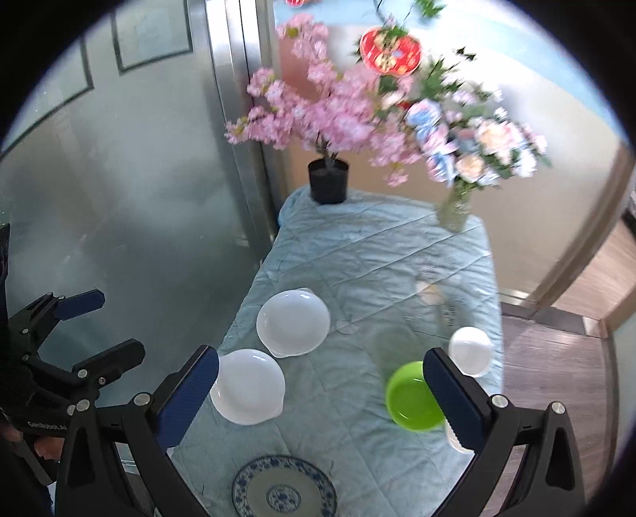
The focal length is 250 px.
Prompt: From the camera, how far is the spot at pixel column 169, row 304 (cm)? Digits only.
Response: 75.0

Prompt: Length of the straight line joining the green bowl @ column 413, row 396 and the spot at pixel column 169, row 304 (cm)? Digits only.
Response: 80.5

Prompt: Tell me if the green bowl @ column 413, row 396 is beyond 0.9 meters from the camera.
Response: No.

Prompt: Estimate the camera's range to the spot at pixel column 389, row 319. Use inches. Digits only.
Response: 19.1

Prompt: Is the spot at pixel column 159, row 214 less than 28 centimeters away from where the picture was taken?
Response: No.

